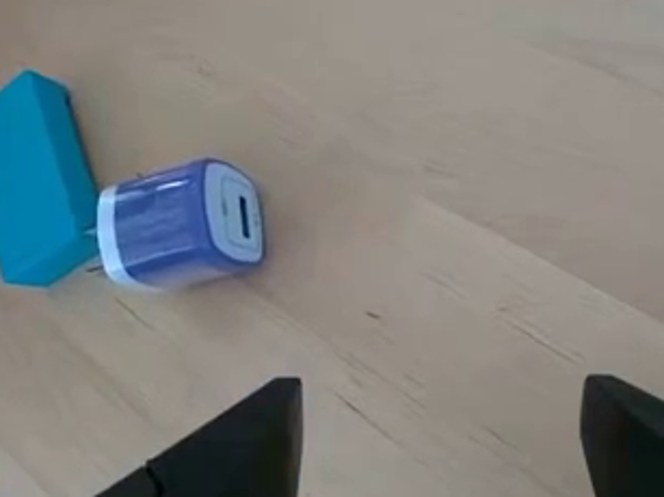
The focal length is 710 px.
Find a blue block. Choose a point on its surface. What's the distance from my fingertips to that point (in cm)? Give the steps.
Where the fingertips would meet: at (453, 410), depth ≈ 10.9 cm
Blue block: at (37, 195), depth ≈ 22.1 cm
Ahead = object depth - fingertip depth = 22.1 - 10.9 = 11.2 cm
Right of the fingertips ≈ -12.0 cm
Down from the fingertips ≈ -4.8 cm
Distance = sqrt(ahead^2 + right^2 + down^2) = sqrt(11.2^2 + (-12.0)^2 + (-4.8)^2) = 17.1 cm
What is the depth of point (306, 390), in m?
0.194
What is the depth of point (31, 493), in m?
0.231
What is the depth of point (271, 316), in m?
0.201
